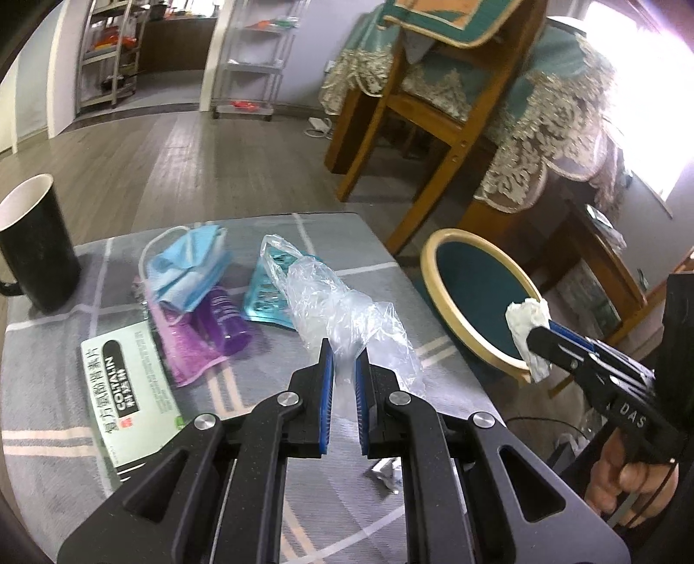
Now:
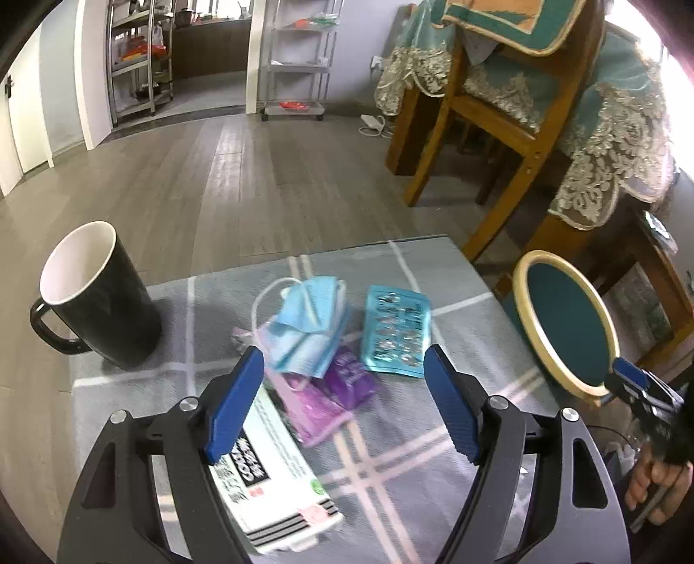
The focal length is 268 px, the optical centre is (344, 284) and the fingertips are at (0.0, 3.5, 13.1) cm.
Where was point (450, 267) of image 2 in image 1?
[355, 240]
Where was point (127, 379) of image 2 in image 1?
[45, 322]
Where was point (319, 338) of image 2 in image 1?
[193, 274]
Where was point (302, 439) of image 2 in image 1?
[177, 380]
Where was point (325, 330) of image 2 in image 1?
[198, 267]
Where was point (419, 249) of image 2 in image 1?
[323, 221]
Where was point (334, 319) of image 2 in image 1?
[209, 259]
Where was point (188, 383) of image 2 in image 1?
[91, 324]
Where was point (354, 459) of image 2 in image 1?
[226, 406]
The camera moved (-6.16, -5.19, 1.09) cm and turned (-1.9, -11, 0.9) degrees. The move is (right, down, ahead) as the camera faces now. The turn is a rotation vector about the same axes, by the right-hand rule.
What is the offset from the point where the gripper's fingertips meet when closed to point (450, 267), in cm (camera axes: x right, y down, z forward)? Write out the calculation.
Match in image 1: (355, 240)
Lens distortion: too large to triangulate
Depth ≈ 33.3 cm
Right of the camera ≈ 14.0 cm
Down from the camera ≈ -2.2 cm
Offset = (right, down, depth) - fingertips = (14.0, -2.2, 33.3) - (0.0, 3.5, 13.1) = (14.0, -5.7, 20.2) cm
Would the fingertips close on that exact spot? no
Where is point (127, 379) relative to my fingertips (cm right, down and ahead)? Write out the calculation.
Match in image 1: (45, 322)
Lens distortion: too large to triangulate
Depth ≈ 17.5 cm
Right of the camera ≈ -20.1 cm
Down from the camera ≈ 8.8 cm
Offset = (right, down, depth) - fingertips = (-20.1, 8.8, 17.5) - (0.0, 3.5, 13.1) = (-20.1, 5.3, 4.4) cm
Would the fingertips close on that exact spot? no
